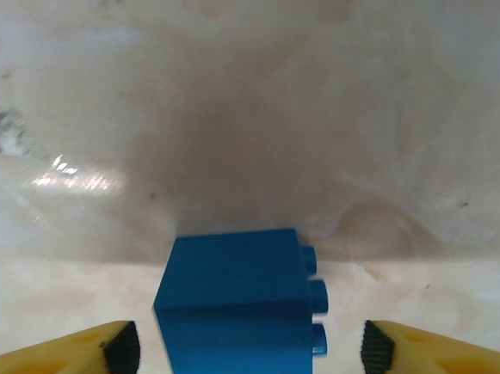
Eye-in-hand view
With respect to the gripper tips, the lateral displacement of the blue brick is 4 mm left.
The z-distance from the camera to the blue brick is 80 mm.
